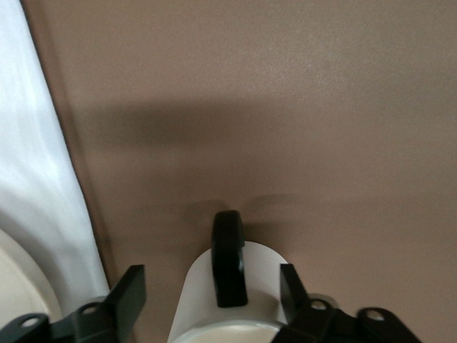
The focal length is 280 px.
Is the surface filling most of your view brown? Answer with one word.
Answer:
Yes
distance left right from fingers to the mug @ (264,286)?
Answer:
It's 30 mm right.
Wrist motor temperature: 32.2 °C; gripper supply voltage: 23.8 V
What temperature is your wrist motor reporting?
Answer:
32.2 °C
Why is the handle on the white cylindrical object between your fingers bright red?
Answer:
The handle isn't red; it is black.
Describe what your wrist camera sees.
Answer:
A white, mug-like object with a dark handle sits between your two black gripper fingers at the bottom of the view. Most of the scene is a plain brown surface with soft shadows. Along the left side there is a white, cloth-like area and part of a pale, rounded object.
